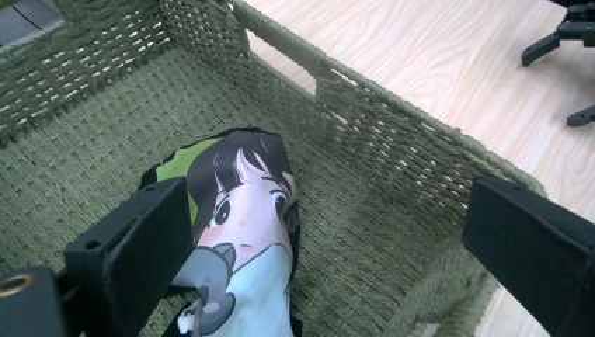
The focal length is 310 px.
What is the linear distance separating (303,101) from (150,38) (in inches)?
8.44

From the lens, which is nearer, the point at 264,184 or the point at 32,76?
the point at 264,184

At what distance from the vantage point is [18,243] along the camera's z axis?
0.808 ft

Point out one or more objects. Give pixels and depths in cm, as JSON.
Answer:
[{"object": "pillow", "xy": [242, 232], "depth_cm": 17.3}]

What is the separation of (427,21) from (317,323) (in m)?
0.405

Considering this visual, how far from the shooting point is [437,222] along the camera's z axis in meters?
0.247

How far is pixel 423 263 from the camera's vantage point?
0.829 feet

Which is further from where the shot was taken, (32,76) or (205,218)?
(32,76)

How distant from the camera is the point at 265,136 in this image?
0.770ft

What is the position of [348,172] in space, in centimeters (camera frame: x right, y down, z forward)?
(4.9, 0.3, 29.1)

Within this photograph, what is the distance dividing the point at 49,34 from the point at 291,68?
0.235m

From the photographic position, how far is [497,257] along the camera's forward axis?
0.268 feet

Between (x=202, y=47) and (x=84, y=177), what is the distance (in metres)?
0.175

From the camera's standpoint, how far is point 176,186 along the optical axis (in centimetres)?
8.3

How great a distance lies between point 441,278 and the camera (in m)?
0.197

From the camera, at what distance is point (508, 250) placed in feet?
0.253

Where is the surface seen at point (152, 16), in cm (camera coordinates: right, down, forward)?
(-16.0, -16.8, 33.3)

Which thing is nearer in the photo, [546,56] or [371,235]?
[371,235]
